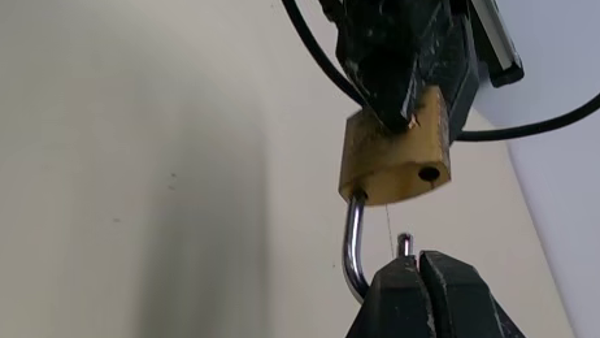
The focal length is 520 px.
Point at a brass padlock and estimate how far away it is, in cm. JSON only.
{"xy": [404, 165], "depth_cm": 11.4}
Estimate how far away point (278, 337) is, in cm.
28.2
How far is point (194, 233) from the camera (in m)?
0.272
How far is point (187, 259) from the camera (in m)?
0.261
